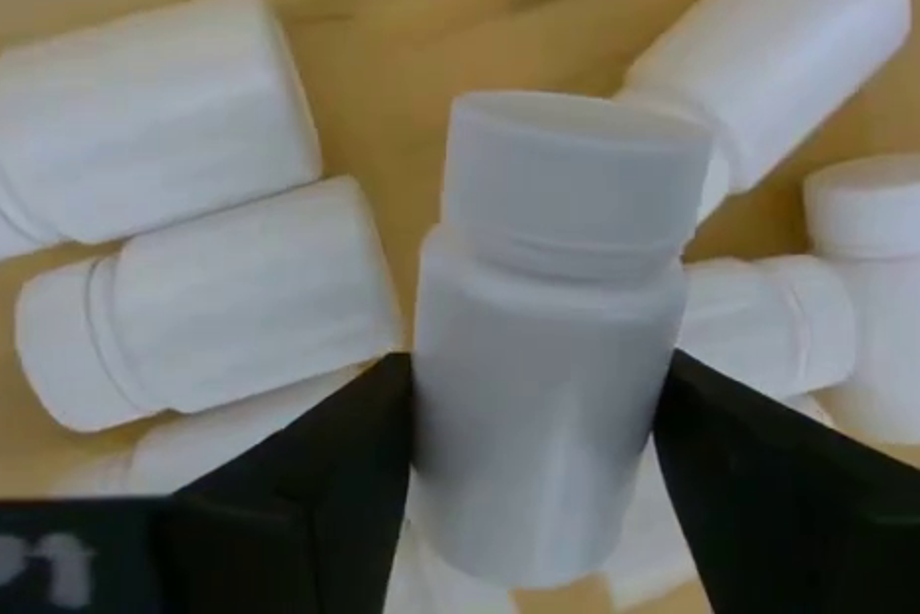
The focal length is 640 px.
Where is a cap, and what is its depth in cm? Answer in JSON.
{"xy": [885, 202], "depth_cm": 15.5}
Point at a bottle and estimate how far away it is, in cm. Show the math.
Position in the image: (551, 283)
Endpoints: (414, 320), (668, 361)
Span in the image = sqrt((668 - 414)**2 + (361 - 320)**2) = 257 px
Real span ~ 3.5 cm
Depth = focal length * real span / span in the image = 640 * 3.5 / 257 = 8.7 cm
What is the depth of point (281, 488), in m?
0.061
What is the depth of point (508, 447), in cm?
8.7
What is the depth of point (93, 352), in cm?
12.3
